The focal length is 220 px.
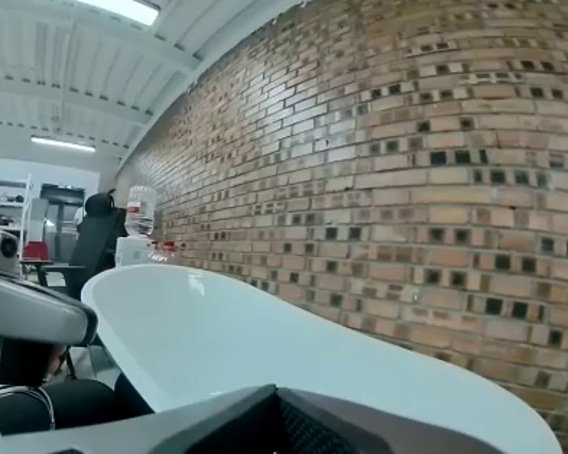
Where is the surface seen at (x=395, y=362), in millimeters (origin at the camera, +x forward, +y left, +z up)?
(498, -320, -363)

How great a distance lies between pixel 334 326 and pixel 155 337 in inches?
24.81

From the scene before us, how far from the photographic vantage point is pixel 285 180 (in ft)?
3.203

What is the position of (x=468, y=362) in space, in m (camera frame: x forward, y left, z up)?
(0.424, -0.524, -0.340)

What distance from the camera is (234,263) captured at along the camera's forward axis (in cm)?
109.5

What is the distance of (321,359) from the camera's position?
62.7 centimetres

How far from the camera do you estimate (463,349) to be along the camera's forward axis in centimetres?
44.6

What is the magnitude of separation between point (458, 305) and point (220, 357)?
2.797 ft

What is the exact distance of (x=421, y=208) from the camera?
612 millimetres

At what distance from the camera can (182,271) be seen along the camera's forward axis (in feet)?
2.849

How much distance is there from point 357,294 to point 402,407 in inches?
14.59

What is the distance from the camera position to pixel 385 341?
549 mm

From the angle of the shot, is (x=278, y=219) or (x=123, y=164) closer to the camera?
(x=278, y=219)

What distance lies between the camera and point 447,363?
425 millimetres

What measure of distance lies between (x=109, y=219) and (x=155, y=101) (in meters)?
2.582

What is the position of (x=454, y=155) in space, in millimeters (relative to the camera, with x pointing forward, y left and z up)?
(575, -507, 237)

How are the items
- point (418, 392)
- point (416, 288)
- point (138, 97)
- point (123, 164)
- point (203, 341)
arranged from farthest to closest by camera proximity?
1. point (123, 164)
2. point (138, 97)
3. point (203, 341)
4. point (416, 288)
5. point (418, 392)

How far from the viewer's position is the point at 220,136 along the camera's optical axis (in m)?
1.416

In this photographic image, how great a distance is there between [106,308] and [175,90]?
2.780m

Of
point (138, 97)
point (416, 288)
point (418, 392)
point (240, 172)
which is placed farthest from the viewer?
point (138, 97)

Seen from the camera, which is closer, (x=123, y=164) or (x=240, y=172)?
(x=240, y=172)

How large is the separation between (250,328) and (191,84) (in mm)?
2390

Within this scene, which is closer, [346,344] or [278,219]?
[346,344]
